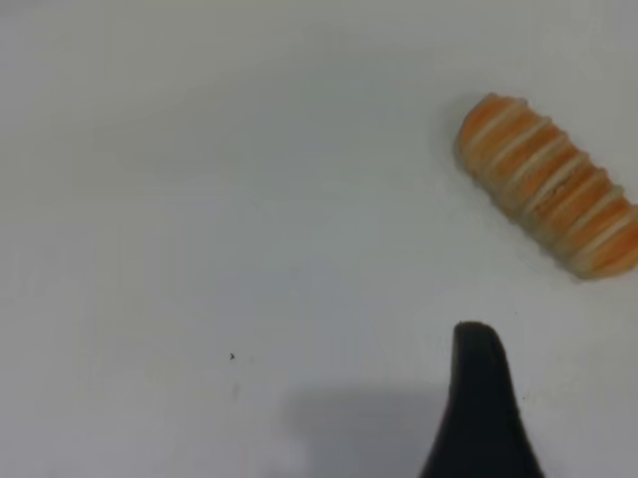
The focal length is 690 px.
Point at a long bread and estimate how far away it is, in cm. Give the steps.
Position in the image: (553, 185)
Edge pixels: (469, 112), (634, 267)
Size in pixels = √((634 − 469)² + (267 − 112)²) = 226 px
Real size ≈ 14.8 cm
Depth = focal length × real size ÷ size in pixels = 690 × 14.8 ÷ 226 = 45.2 cm
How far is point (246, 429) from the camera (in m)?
0.448
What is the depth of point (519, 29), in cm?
53.2
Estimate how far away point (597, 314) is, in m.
0.463
